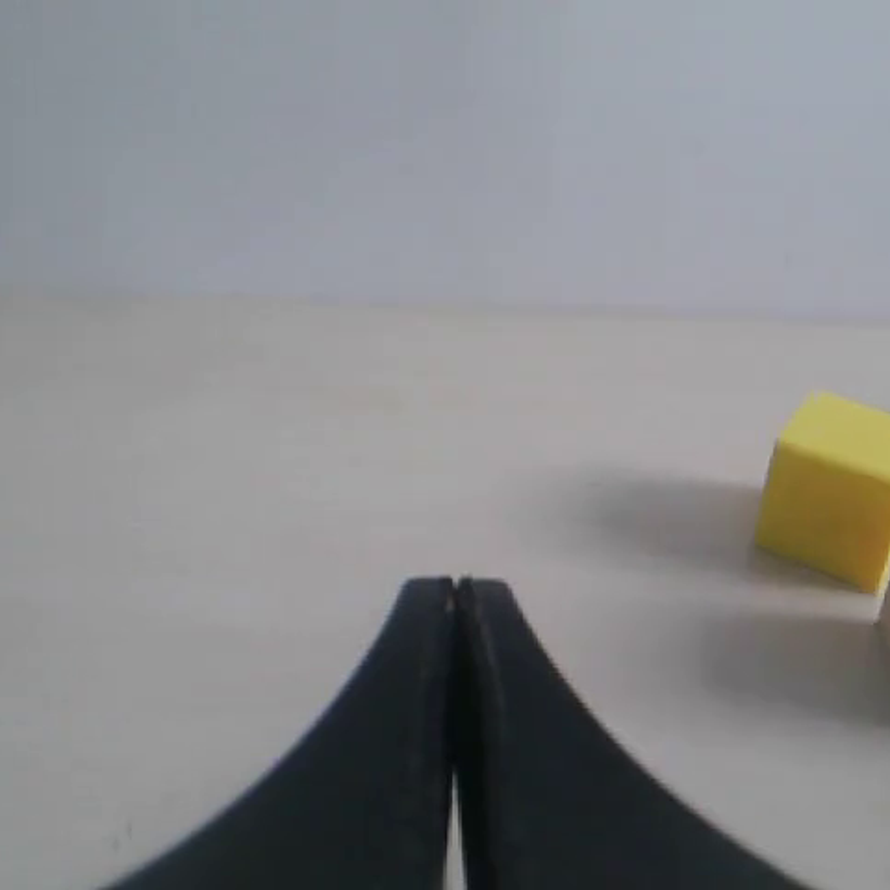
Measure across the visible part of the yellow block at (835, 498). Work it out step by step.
Physical size ≈ 8.3 cm
Edges: (814, 565), (866, 407)
Apparent size = sqrt((866 - 814)^2 + (565 - 407)^2) = 166 px
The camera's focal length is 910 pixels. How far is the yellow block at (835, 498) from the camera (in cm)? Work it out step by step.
Distance = focal length * physical size / apparent size = 910 * 8.3 / 166 = 45.5 cm
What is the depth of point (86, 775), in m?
0.333
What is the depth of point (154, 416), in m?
0.548
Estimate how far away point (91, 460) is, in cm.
50.6
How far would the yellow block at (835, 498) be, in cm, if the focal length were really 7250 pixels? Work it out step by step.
Distance = focal length * physical size / apparent size = 7250 * 8.3 / 166 = 362.5 cm
